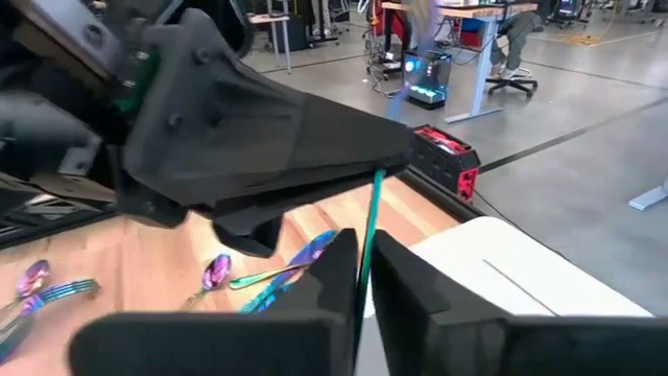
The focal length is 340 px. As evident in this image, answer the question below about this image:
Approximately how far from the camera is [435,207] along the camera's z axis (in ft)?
1.581

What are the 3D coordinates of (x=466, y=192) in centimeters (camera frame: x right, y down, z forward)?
(77.4, 3.2, 195.0)

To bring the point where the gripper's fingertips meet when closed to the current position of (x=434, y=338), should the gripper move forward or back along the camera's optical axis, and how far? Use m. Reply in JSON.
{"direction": "back", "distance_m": 0.055}

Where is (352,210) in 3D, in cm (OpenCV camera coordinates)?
(2.9, 3.3, 48.6)

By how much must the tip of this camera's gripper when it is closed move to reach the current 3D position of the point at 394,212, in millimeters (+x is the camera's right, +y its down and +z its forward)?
(77, 17, 369)

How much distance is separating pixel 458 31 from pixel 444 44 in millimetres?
181

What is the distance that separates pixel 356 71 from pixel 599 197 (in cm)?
305.2

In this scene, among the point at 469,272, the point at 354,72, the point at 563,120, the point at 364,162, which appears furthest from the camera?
the point at 354,72

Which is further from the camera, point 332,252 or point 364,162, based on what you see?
point 364,162

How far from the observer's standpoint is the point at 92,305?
0.366 metres

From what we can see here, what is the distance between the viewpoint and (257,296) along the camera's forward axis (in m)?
0.363

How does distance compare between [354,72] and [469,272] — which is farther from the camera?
[354,72]

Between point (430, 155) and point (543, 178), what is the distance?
0.889 meters

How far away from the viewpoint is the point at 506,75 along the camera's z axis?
3691 millimetres

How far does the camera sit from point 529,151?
8.514 feet

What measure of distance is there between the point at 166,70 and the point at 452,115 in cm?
340.4

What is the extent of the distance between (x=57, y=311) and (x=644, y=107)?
437.9cm

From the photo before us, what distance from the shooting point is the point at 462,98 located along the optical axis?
341.8cm

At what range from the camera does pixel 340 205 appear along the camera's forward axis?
1.638 feet

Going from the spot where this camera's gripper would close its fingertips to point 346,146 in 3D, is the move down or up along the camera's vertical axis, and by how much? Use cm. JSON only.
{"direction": "up", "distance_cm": 3.2}

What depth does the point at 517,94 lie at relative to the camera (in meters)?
3.640

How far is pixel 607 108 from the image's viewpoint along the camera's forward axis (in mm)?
3213

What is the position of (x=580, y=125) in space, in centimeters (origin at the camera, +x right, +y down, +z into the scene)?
(217.0, -53.3, 292.6)

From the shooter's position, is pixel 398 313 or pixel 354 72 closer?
pixel 398 313

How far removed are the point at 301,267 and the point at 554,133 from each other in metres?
3.155

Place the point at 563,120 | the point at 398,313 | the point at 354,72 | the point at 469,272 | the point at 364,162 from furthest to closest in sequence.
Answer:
1. the point at 354,72
2. the point at 563,120
3. the point at 469,272
4. the point at 364,162
5. the point at 398,313

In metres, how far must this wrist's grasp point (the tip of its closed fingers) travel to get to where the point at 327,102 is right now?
0.050
